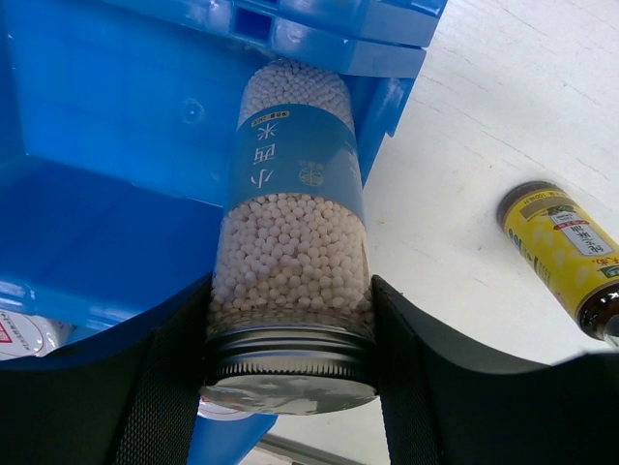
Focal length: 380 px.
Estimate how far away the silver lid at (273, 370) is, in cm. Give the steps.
Physical span ≈ 4.6 cm
Endpoints: (207, 370), (373, 370)
Span in the image = 373 - 207 = 166 px
Depth = focal length · physical span / span in the image = 380 · 4.6 / 166 = 10.5 cm
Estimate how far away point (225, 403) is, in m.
0.122
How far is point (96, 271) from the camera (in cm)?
19.4
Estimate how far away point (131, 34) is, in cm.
21.3
